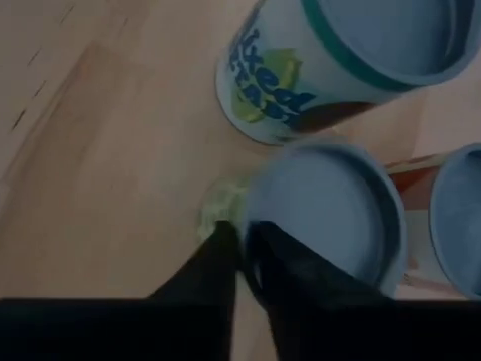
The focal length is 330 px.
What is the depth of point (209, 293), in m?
0.061
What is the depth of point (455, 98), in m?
0.190
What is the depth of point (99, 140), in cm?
13.4
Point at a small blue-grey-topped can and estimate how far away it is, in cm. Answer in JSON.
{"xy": [325, 56], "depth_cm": 9.1}
